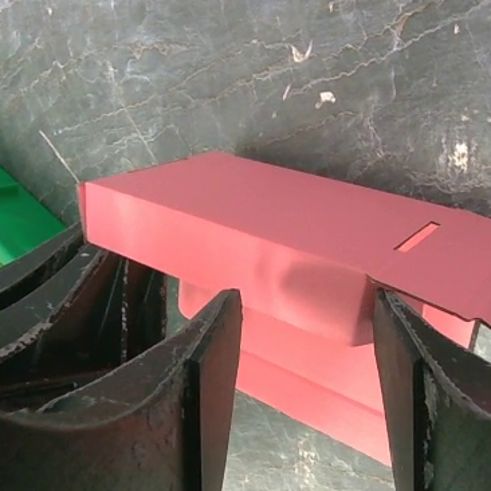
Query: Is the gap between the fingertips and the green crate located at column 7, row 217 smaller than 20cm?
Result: nope
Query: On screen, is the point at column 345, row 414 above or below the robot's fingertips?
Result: below
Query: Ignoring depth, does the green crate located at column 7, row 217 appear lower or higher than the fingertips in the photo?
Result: higher
